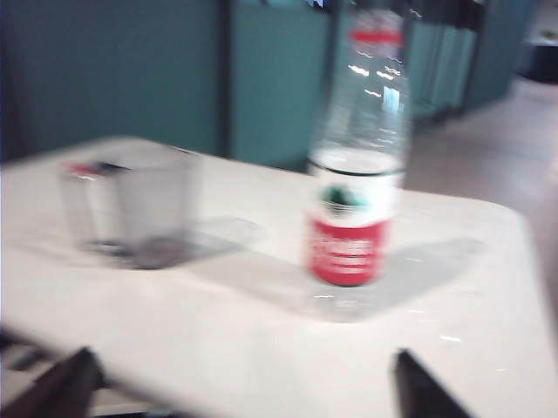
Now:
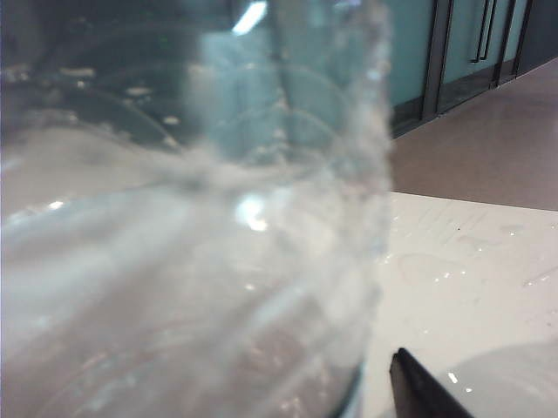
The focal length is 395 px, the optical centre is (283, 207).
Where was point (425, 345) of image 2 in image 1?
[395, 241]
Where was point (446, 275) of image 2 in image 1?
[403, 219]
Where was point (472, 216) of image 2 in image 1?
[416, 197]
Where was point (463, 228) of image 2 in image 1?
[411, 202]
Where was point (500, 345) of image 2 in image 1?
[427, 242]
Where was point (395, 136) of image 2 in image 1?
hidden
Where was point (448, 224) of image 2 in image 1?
[403, 200]
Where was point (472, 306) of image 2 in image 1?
[416, 230]
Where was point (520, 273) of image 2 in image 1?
[438, 220]
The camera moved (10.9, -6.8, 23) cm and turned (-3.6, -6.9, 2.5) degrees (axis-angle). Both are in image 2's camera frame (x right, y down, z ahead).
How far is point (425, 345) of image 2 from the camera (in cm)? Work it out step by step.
Match in image 1: (395, 241)
Lens distortion: small
Corrected for the turn = (395, 241) rotated by (3.6, 6.9, -2.5) degrees = (449, 211)
Shift in y = 211 - 345 = -134 px
Pixels from centre = 211 - 207 = 4 px
Depth = (focal length * move down - pixels from centre * move ahead) / shift = (395 * (-6.8) - 4 * 23) / (-134) = (-2686 - 92) / (-134) = -2778 / (-134) = 20.7 cm
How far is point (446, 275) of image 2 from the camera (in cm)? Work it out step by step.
Match in image 1: (403, 219)
Lens distortion: small
Corrected for the turn = (403, 219) rotated by (3.6, 6.9, -2.5) degrees = (457, 188)
Shift in y = 188 - 275 = -87 px
Pixels from centre = 188 - 207 = -19 px
Depth = (focal length * move down - pixels from centre * move ahead) / shift = (395 * (-6.8) - (-19) * 23) / (-87) = (-2686 - (-437)) / (-87) = -2249 / (-87) = 25.9 cm
